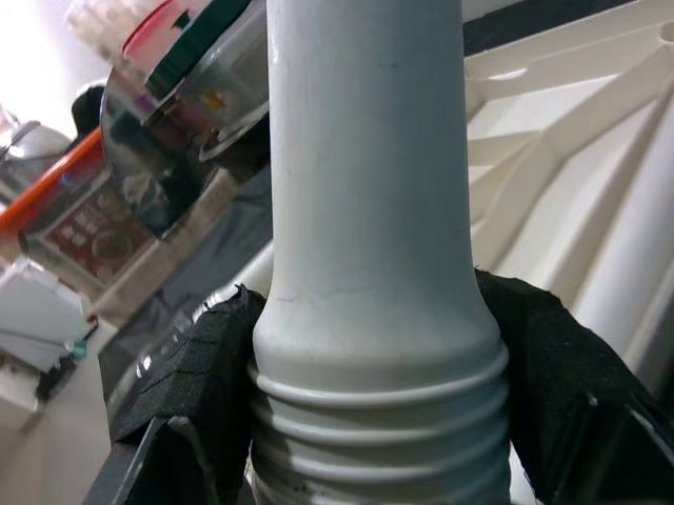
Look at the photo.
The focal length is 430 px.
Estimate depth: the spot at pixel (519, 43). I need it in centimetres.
Approximately 46.1 cm.

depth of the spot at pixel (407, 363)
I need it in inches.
Approximately 2.5 in.

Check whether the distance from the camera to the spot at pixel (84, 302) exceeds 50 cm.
Yep.

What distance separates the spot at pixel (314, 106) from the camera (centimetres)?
Approximately 6.7 cm.

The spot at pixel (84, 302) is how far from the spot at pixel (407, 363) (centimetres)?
Approximately 117.7 cm.

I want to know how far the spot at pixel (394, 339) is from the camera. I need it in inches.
Approximately 2.5 in.

